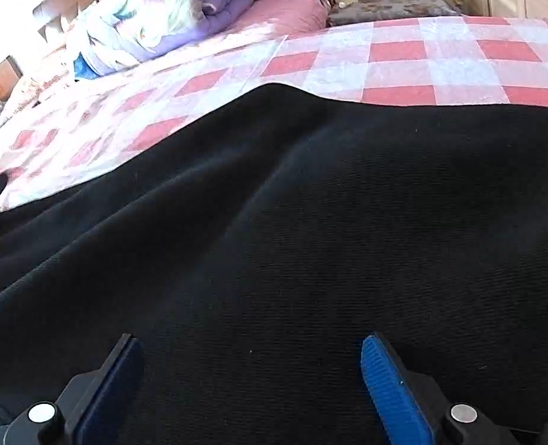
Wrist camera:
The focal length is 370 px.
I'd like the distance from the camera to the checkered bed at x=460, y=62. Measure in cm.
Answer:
The camera is 29.0 centimetres from the checkered bed at x=460, y=62.
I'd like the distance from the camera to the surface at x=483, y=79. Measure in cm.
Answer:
The camera is 26.0 centimetres from the surface at x=483, y=79.
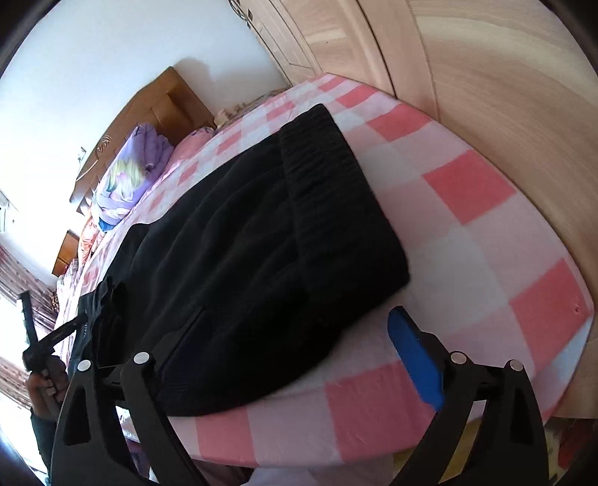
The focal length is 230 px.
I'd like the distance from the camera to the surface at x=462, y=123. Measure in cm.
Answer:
The camera is 14.2 centimetres from the surface at x=462, y=123.
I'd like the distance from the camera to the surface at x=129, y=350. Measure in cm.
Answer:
The camera is 20.4 centimetres from the surface at x=129, y=350.
